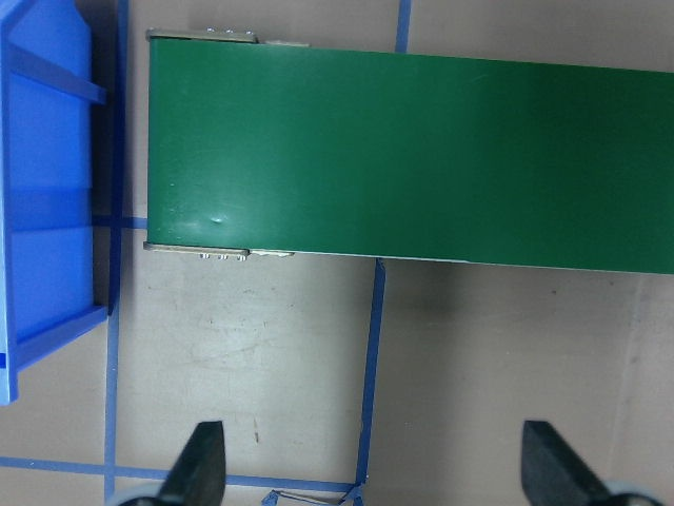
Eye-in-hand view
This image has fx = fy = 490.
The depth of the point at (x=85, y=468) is eighteen inches.
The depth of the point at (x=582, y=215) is fifteen inches.
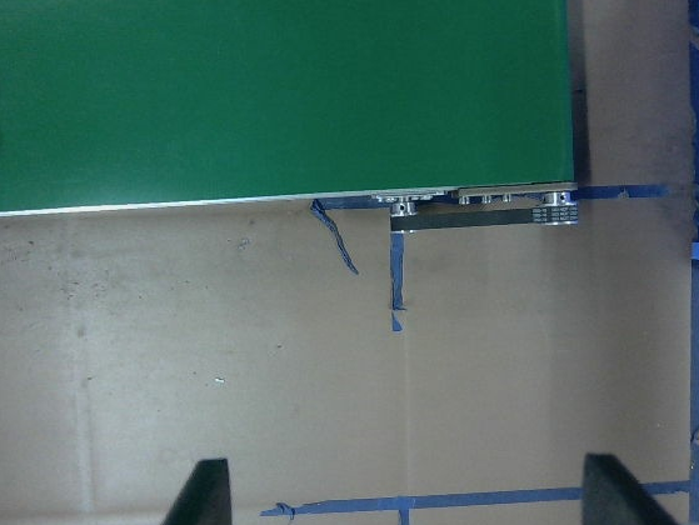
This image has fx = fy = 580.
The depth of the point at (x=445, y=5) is fifteen inches.
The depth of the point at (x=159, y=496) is eighteen inches.
